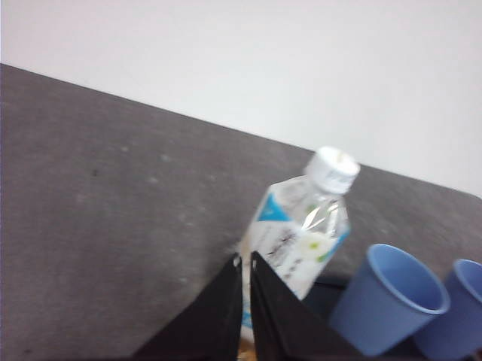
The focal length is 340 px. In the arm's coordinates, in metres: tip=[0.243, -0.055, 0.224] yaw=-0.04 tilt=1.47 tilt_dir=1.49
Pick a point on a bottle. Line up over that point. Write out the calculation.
Bottle: pixel (298, 227)
Going straight down, the gripper lands: below the picture
Gap right in the picture ≈ 0.046 m
Gap up in the picture ≈ 0.086 m
Picture right, in the arm's axes = (cos(yaw), sin(yaw)) = (cos(-0.04), sin(-0.04)) = (0.999, -0.040)
Picture up, in the arm's axes = (-sin(yaw), cos(yaw)) = (0.040, 0.999)
Move = gap right × picture right + gap up × picture up = 0.046 × (0.999, -0.040) + 0.086 × (0.040, 0.999) = (0.049, 0.084) m
Goal = tip + move = (0.243, -0.055) + (0.049, 0.084) = (0.292, 0.029) m
Distance to move = √(0.049² + 0.084²) = 0.097 m
Already lined up (within 0.02 m)? 0.097 ≥ 0.02, so no
